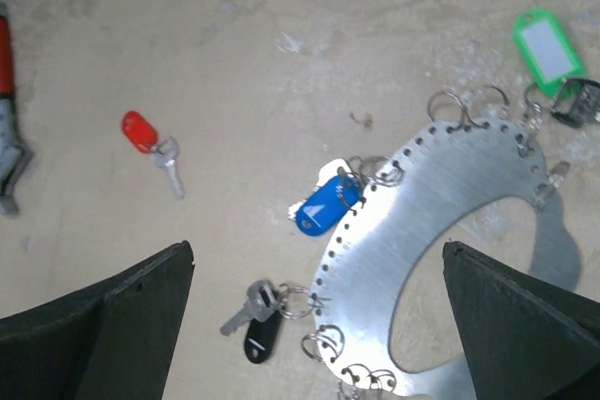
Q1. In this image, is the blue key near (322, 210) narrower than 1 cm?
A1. No

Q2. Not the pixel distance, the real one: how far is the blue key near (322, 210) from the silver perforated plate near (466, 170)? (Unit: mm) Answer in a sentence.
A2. From the blue key near (322, 210) to the silver perforated plate near (466, 170) it is 88 mm.

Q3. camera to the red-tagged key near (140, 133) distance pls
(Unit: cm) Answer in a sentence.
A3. The camera sees the red-tagged key near (140, 133) at a depth of 35.5 cm.

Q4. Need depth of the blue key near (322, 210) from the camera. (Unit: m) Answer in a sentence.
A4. From where the picture was taken, the blue key near (322, 210) is about 0.268 m away.

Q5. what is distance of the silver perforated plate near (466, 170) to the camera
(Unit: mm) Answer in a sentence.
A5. The distance between the lens and the silver perforated plate near (466, 170) is 240 mm.

